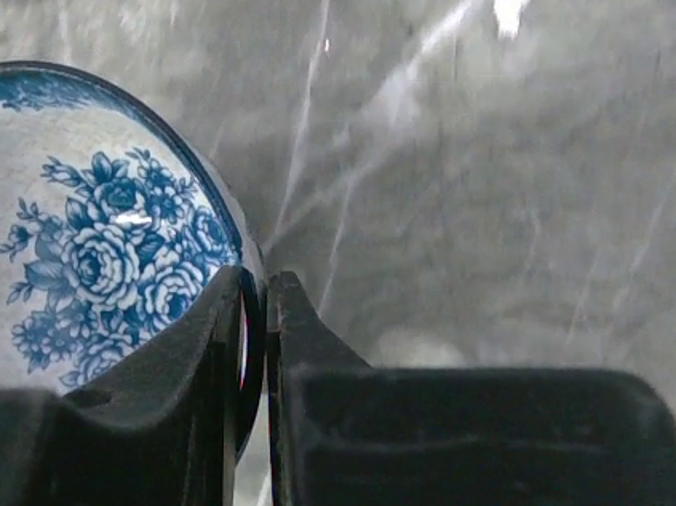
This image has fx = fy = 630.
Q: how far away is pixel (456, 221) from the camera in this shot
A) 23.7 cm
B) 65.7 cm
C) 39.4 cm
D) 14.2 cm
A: D
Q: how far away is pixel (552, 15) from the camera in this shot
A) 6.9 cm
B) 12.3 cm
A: B
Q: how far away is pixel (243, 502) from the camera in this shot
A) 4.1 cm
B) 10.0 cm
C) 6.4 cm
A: C
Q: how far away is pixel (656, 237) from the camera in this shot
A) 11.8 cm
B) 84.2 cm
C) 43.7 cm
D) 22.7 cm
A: A
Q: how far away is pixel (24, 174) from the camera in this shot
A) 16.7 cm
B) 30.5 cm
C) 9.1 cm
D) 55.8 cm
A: A
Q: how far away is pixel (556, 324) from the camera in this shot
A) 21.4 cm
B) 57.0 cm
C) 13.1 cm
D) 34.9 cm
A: C
